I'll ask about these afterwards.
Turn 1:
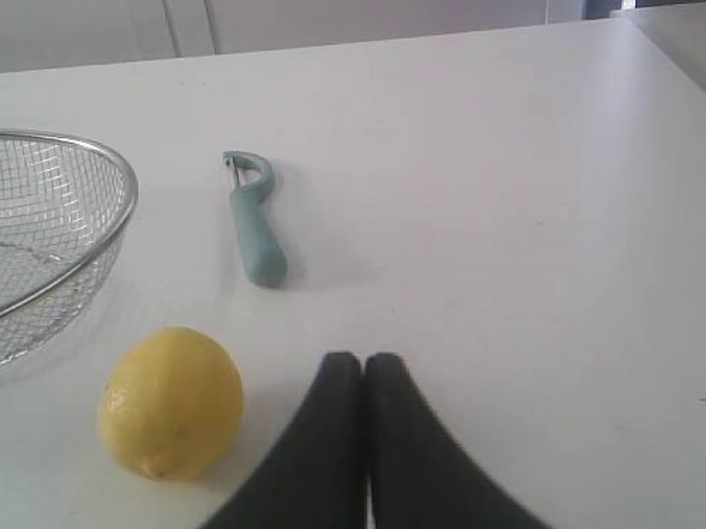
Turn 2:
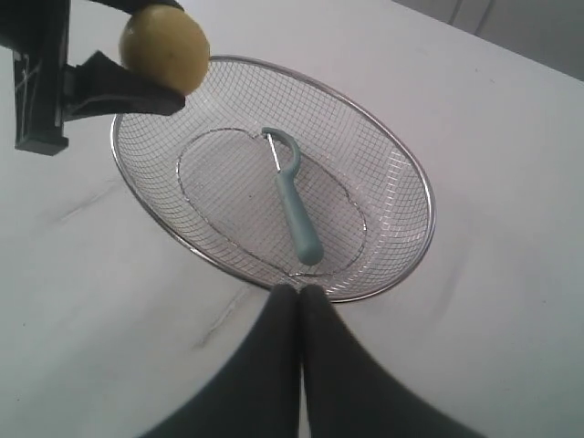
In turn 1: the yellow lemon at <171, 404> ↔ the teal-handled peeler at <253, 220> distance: 180 millimetres
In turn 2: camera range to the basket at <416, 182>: 402 millimetres
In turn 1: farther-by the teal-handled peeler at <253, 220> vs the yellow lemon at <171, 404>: 160 millimetres
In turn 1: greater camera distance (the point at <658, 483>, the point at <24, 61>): the point at <24, 61>
